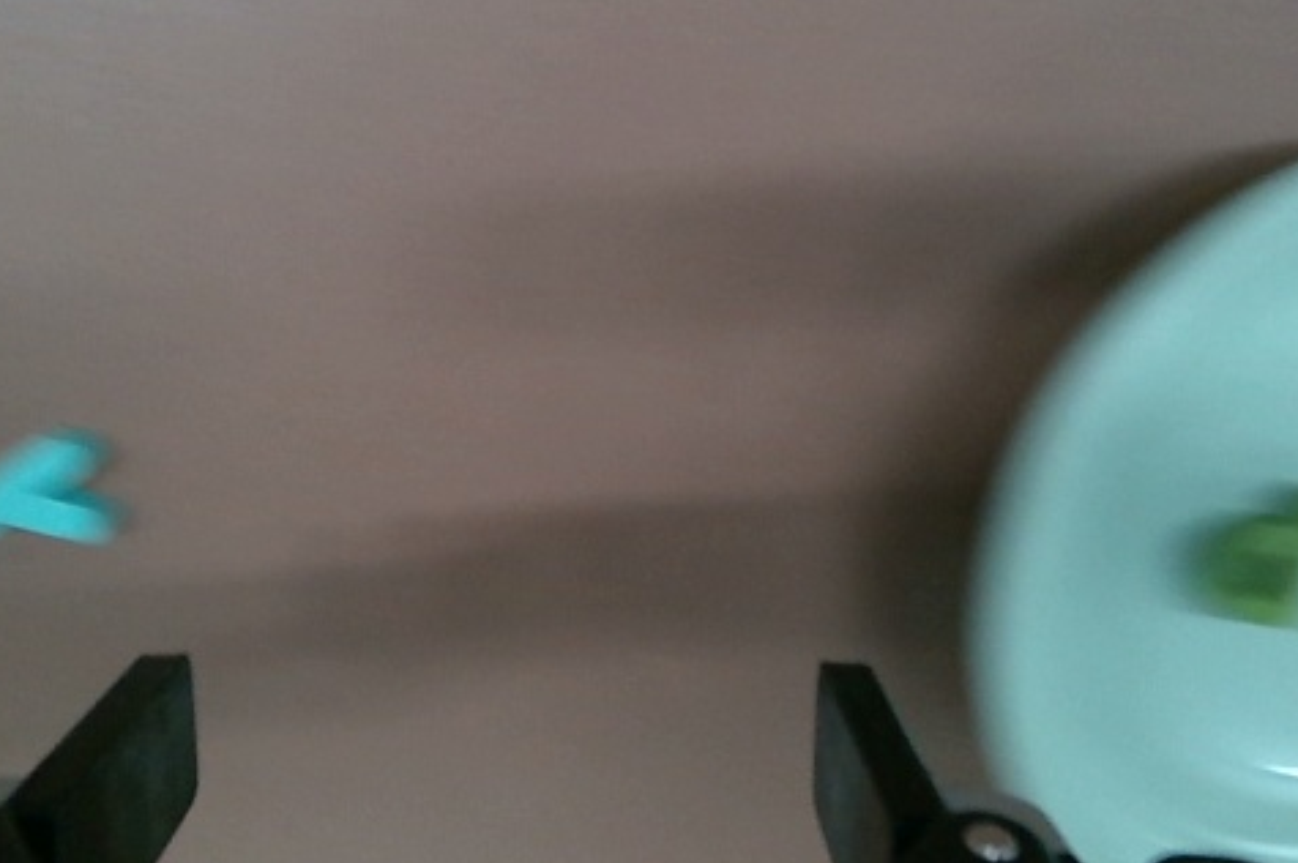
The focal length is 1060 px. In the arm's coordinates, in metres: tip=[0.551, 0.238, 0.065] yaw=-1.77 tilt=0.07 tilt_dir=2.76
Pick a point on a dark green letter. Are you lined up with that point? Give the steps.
Dark green letter: pixel (1274, 553)
Where the gripper would land: (535, 510)
Error right in the image ≈ 0.161 m
Error up in the image ≈ -0.008 m
Image right, in the arm's axes = (cos(yaw), sin(yaw)) = (cos(-1.77), sin(-1.77)) = (-0.198, -0.980)
Image up, in the arm's axes = (-sin(yaw), cos(yaw)) = (0.980, -0.198)
Move = error right × image right + error up × image up = 0.161 × (-0.198, -0.980) + (-0.008) × (0.980, -0.198) = (-0.040, -0.156) m
New position = tip + move = (0.551, 0.238) + (-0.040, -0.156) = (0.511, 0.082) m
Distance to move = √((-0.040)² + (-0.156)²) = 0.161 m
Lined up (within 0.02 m)? 0.161 ≥ 0.02, so no
